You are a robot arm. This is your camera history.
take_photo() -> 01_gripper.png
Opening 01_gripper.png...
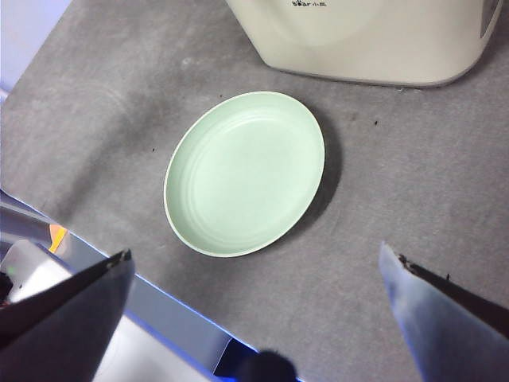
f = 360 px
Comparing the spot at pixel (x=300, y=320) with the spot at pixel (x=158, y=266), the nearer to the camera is the spot at pixel (x=300, y=320).
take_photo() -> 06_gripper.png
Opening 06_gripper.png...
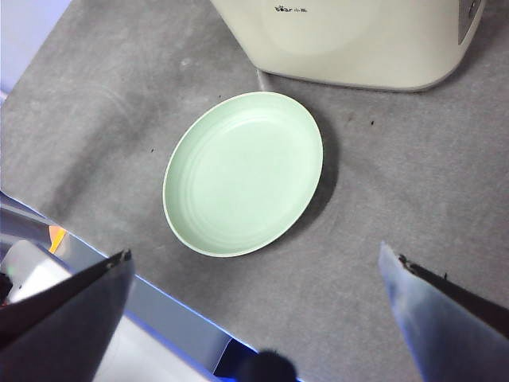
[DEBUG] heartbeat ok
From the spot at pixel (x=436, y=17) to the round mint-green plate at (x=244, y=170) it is 9.2 inches.
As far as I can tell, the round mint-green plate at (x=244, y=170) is 16.2 inches from the camera.
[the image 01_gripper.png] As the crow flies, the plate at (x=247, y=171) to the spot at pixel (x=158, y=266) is 6.0 inches.
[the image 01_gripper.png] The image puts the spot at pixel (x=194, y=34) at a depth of 22.2 inches.
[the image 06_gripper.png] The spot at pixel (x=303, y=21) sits 12.9 inches from the camera.
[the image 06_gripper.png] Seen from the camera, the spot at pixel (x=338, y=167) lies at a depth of 14.6 inches.
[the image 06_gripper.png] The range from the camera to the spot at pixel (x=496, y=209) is 11.6 inches.
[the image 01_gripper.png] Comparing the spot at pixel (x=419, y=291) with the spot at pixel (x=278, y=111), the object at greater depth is the spot at pixel (x=278, y=111).
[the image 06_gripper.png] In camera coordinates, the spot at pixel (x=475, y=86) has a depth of 13.4 inches.
